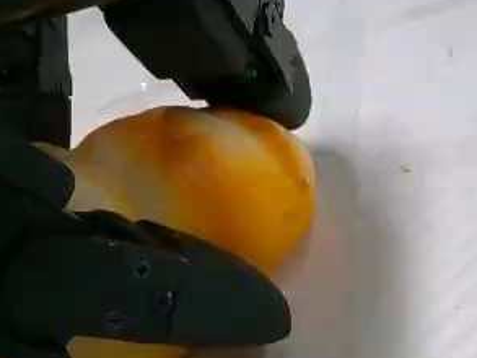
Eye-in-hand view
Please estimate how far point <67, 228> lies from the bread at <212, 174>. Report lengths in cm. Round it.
roughly 4 centimeters
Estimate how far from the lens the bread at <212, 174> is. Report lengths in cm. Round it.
roughly 13 centimeters
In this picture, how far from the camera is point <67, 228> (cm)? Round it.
roughly 10 centimeters
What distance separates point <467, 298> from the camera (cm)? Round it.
roughly 13 centimeters
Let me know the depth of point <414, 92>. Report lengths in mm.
roughly 195 millimeters
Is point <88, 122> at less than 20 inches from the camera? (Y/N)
Y
